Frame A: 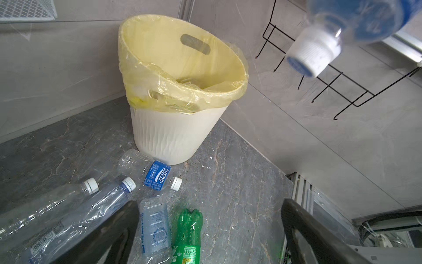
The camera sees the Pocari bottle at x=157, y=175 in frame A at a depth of 36.9 centimeters.
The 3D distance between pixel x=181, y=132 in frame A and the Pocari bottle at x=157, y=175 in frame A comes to 13.3 centimeters.
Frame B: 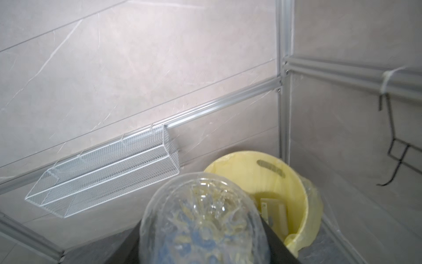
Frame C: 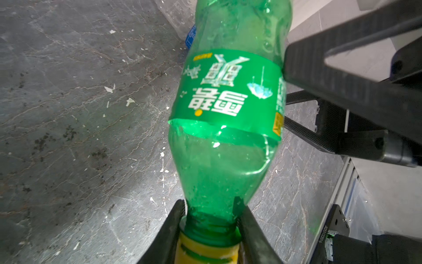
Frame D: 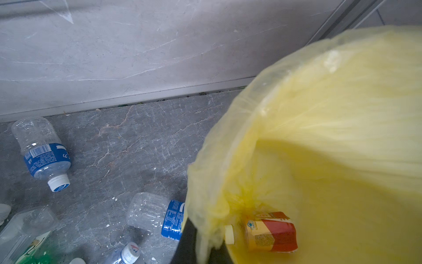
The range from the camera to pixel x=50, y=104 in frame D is 38.1 centimeters.
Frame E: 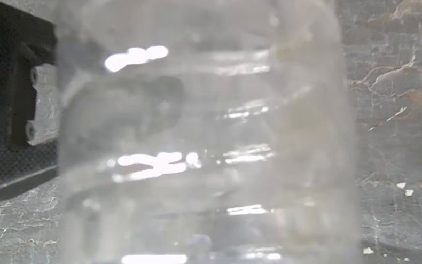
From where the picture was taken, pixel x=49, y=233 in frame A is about 28.0 centimeters away.
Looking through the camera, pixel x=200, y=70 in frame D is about 35.1 centimeters away.
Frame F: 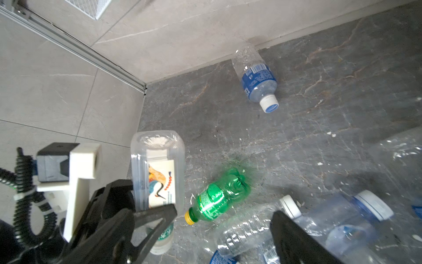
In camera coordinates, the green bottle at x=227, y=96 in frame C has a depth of 6.1 centimeters.
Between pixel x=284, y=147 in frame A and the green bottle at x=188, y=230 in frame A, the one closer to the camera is the green bottle at x=188, y=230 in frame A.
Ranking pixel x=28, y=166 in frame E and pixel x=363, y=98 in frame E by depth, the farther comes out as pixel x=363, y=98 in frame E.
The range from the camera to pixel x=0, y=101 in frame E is 13.7 centimeters.
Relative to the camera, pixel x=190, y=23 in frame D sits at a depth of 24.0 centimeters.
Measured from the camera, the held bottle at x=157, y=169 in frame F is 16.3 centimeters away.
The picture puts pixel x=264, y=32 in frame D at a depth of 28.0 centimeters.
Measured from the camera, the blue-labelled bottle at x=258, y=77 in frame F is 29.8 centimeters away.
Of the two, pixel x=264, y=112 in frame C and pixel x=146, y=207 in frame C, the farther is pixel x=146, y=207 in frame C.
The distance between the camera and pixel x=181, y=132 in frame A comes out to 32.3 centimeters.
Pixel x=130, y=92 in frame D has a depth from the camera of 39.2 centimeters.
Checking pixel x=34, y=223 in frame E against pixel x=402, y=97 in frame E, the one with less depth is pixel x=402, y=97 in frame E.
